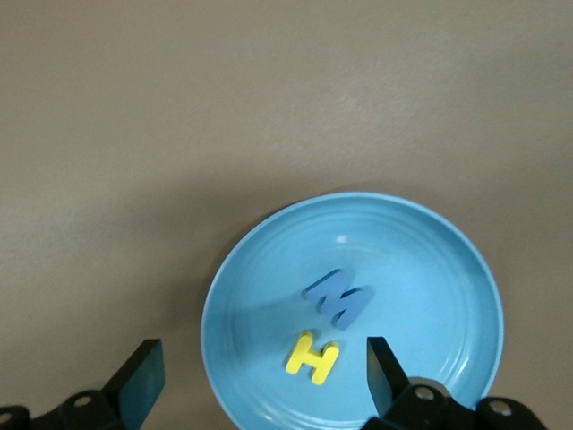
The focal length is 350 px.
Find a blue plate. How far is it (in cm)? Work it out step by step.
Position in the image: (429, 270)
Opposite edges: (203, 311), (502, 311)
Size in the image = 502 − 203 = 299 px
Actual size ≈ 19.1 cm
Distance from the camera = focal length × actual size ÷ size in the image = 350 × 19.1 ÷ 299 = 22.4 cm
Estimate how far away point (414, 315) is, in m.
0.244
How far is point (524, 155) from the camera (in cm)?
23.1
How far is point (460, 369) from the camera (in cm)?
24.1
